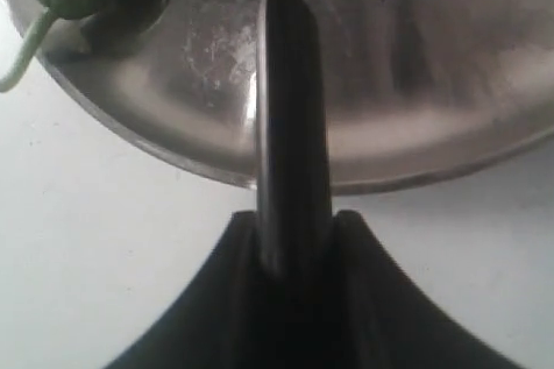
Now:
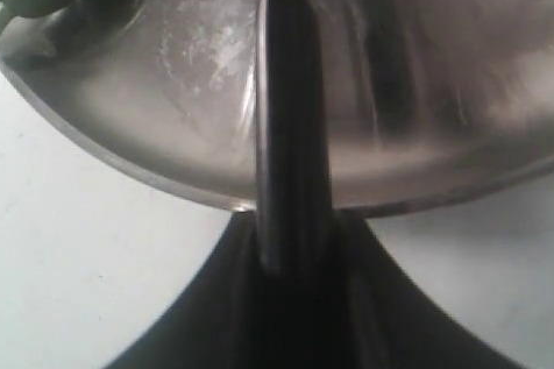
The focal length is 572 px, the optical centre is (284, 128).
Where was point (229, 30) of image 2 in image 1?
[247, 30]
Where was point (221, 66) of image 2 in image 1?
[240, 62]
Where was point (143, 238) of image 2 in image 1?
[171, 214]
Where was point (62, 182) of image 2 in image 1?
[96, 165]
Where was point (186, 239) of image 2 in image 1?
[210, 215]
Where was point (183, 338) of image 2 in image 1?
on the gripper
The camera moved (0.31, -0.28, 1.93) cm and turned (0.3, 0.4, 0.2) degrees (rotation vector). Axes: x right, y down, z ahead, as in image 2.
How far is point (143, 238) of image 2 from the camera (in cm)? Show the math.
Same point in image 1: (171, 214)
Lens distortion: small
Without the rotation = (171, 214) rotated by (-0.3, -0.4, -0.2) degrees = (167, 218)
Shift in x = 167 - 143 = 24 px
Pixels from centre = 167 - 284 = -117 px
Depth = (focal length × move right - pixels from centre × move ahead) / shift = (572 × 0.31 - (-117) × 1.93) / 24 = (177.32 - (-225.81)) / 24 = 403.13 / 24 = 16.8 cm
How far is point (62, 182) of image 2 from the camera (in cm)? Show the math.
Same point in image 1: (96, 165)
Lens distortion: small
Without the rotation = (96, 165) rotated by (-0.3, -0.4, -0.2) degrees = (92, 169)
Shift in x = 92 - 62 = 30 px
Pixels from centre = 92 - 284 = -192 px
Depth = (focal length × move right - pixels from centre × move ahead) / shift = (572 × 0.31 - (-192) × 1.93) / 30 = (177.32 - (-370.56)) / 30 = 547.88 / 30 = 18.3 cm
